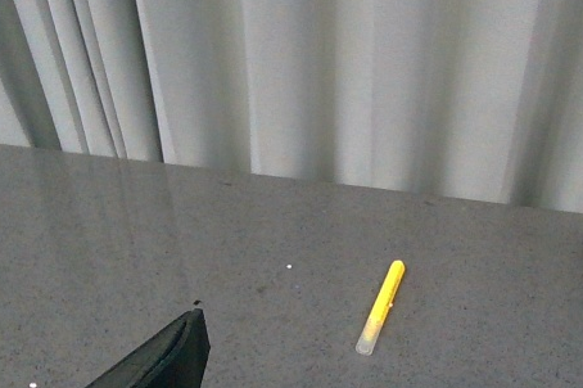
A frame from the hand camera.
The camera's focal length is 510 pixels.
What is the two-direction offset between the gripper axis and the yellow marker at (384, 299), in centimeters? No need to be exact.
right 1 / down 24
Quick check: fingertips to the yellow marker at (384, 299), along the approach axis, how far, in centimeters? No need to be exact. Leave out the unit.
32
